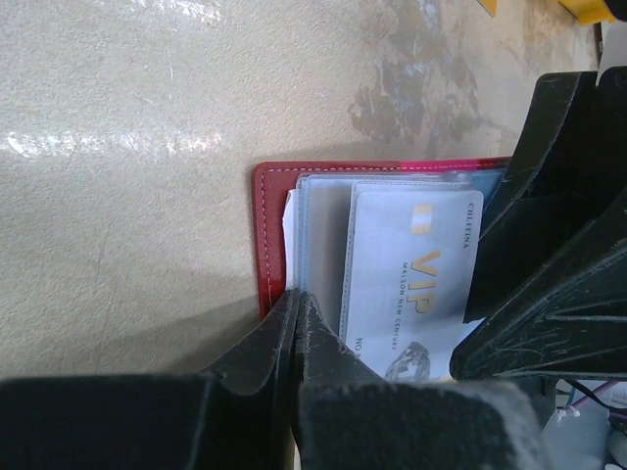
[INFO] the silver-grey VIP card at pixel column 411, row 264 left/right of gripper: Right
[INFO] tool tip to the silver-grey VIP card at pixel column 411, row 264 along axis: 10 mm
